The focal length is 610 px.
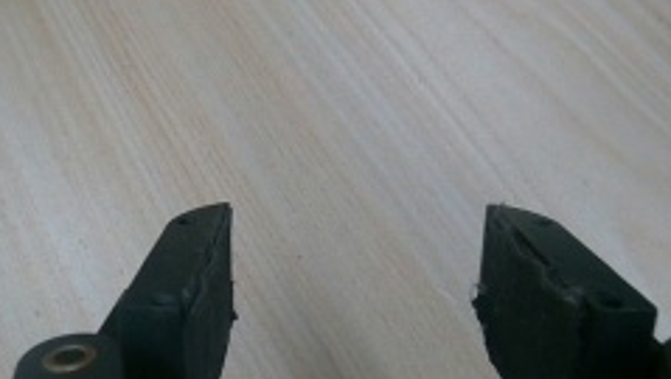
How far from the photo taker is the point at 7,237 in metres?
0.163

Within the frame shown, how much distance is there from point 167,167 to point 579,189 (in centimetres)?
11.6

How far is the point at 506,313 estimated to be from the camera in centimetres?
9.1

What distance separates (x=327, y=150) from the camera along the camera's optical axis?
0.575 feet

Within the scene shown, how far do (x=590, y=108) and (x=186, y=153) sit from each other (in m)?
0.118

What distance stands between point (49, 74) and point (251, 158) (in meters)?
0.069

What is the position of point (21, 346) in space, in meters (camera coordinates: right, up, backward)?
(-0.081, -0.041, -0.152)

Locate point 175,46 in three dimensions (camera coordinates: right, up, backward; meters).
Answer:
(-0.050, 0.044, -0.188)

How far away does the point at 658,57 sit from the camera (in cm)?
19.0

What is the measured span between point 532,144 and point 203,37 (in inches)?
4.08

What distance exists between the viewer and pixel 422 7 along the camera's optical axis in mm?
196

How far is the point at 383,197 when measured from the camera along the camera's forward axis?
17.0cm

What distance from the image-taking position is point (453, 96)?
0.183 metres

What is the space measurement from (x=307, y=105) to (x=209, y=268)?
10.4 cm

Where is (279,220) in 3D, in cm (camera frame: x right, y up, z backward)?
(-1.6, -0.9, -16.7)

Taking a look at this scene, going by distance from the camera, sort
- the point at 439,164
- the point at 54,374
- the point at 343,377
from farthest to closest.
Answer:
the point at 439,164
the point at 343,377
the point at 54,374

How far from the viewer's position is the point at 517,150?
0.177m

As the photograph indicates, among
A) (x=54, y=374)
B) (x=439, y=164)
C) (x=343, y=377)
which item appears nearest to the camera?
(x=54, y=374)

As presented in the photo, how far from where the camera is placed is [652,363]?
7.0 centimetres

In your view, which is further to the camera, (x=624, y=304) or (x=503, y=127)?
(x=503, y=127)

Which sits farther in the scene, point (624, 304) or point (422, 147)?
point (422, 147)

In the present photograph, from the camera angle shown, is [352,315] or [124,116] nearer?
[352,315]
